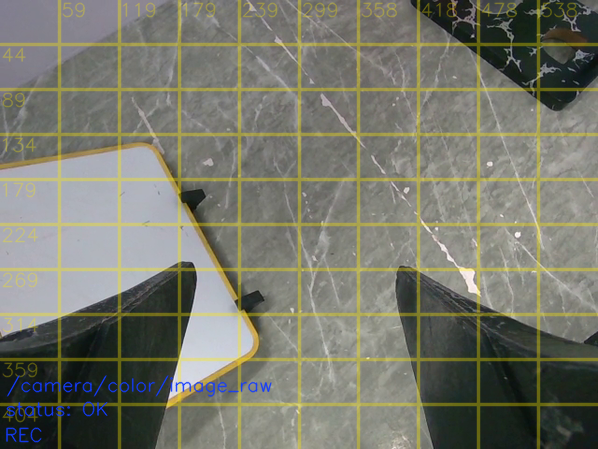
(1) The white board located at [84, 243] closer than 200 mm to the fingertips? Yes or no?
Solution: No.
